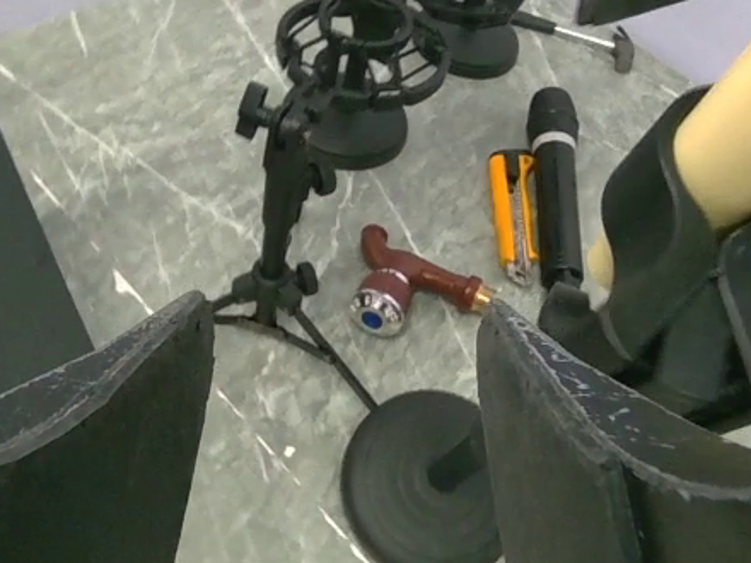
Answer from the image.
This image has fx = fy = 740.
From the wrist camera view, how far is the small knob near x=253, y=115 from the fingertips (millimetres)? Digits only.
221
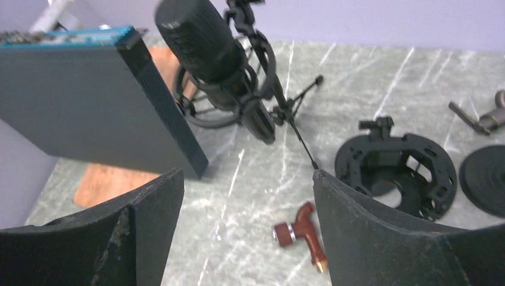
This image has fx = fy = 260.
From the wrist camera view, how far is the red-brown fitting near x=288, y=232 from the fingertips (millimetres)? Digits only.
300
